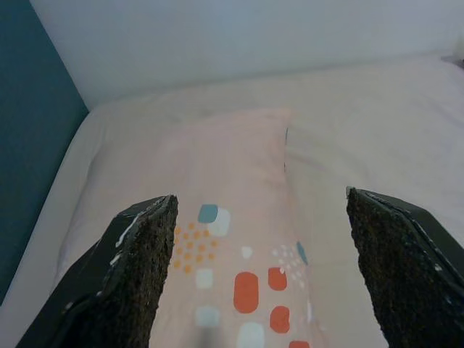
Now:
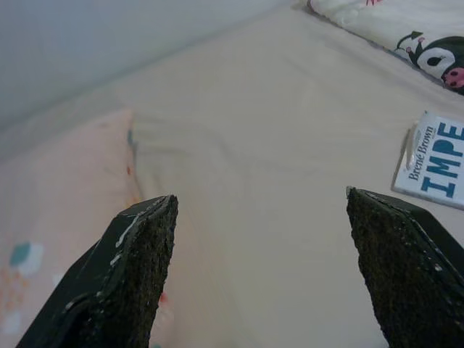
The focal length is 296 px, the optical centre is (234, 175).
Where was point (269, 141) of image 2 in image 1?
[418, 182]
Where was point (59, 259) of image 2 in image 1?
[247, 231]
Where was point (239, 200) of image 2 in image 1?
hidden
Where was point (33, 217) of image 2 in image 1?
[214, 182]
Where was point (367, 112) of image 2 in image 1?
out of view
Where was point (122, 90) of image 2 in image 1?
[254, 90]
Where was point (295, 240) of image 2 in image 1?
hidden
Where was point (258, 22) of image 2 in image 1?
[401, 62]
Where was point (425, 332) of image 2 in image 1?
on the gripper
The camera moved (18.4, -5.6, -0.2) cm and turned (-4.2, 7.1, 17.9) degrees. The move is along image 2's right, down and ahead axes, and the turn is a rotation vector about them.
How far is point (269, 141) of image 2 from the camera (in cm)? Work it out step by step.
Same point in image 1: (418, 182)
Lens distortion: small
Corrected for the turn = (418, 182) rotated by (4.2, -7.1, -17.9) degrees = (363, 113)
Shift in x = 363 - 269 = 94 px
Pixels from centre = 363 - 234 = 129 px
Depth = (focal length * move right - pixels from centre * move ahead) / shift = (296 * 18.4 - 129 * (-0.2)) / 94 = (5446.4 - (-25.8)) / 94 = 5472.2 / 94 = 58.2 cm
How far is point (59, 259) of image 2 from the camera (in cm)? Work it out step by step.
Same point in image 1: (247, 231)
Lens distortion: small
Corrected for the turn = (247, 231) rotated by (4.2, -7.1, -17.9) degrees = (224, 208)
Shift in x = 224 - 59 = 165 px
Pixels from centre = 224 - 234 = -10 px
Depth = (focal length * move right - pixels from centre * move ahead) / shift = (296 * 18.4 - (-10) * (-0.2)) / 165 = (5446.4 - 2) / 165 = 5444.4 / 165 = 33.0 cm
